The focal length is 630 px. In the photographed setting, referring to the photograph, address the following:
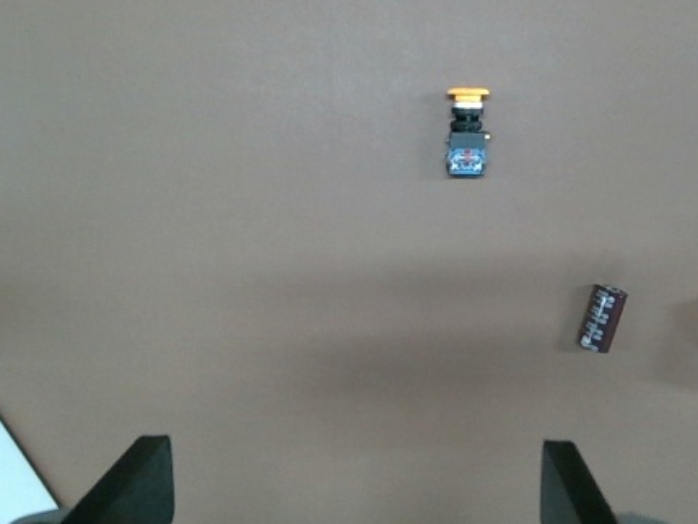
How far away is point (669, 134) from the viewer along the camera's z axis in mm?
572

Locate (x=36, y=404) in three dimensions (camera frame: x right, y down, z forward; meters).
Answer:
(-0.320, 0.145, 0.683)

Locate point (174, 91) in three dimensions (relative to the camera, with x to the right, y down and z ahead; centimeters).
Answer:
(-16.6, -16.3, 61.0)

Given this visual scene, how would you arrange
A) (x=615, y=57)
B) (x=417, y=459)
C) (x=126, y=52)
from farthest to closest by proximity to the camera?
(x=417, y=459)
(x=126, y=52)
(x=615, y=57)

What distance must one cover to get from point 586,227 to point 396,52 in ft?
0.816

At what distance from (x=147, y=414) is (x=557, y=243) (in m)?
0.450

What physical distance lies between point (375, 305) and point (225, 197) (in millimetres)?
180

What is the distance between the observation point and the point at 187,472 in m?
0.682

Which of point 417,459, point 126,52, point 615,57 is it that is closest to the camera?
point 615,57

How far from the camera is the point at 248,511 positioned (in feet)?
2.244

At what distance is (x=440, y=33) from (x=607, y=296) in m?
0.296

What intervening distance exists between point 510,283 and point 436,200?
0.110 metres

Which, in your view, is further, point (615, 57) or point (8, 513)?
point (8, 513)

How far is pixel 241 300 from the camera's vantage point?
0.642m

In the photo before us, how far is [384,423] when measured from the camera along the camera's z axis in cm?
65.2

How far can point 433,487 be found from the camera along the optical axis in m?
0.660

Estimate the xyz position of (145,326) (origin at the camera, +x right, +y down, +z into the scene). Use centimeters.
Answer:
(-20.3, 6.4, 65.6)

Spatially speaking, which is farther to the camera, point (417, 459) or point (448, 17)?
point (417, 459)

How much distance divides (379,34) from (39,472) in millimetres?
569

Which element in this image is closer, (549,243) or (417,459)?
(549,243)

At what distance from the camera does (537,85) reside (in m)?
0.576

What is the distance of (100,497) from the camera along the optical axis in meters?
0.129

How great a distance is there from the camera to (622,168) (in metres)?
0.582
